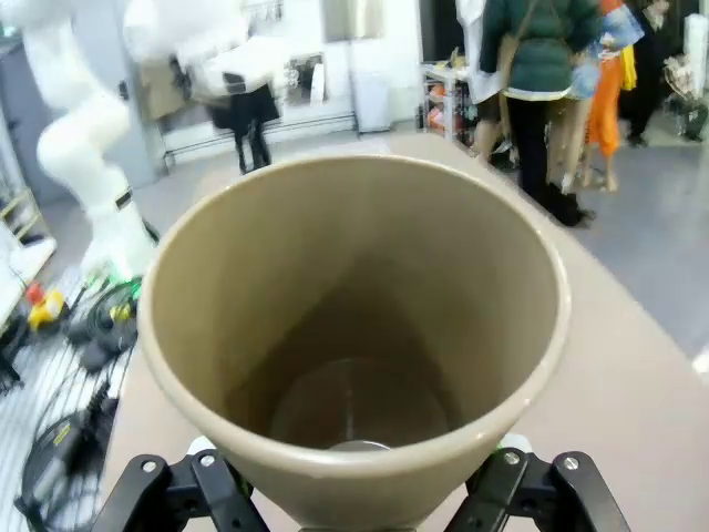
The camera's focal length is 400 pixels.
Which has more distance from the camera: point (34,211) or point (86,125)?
point (34,211)
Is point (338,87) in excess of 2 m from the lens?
yes
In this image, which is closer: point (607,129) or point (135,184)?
point (607,129)
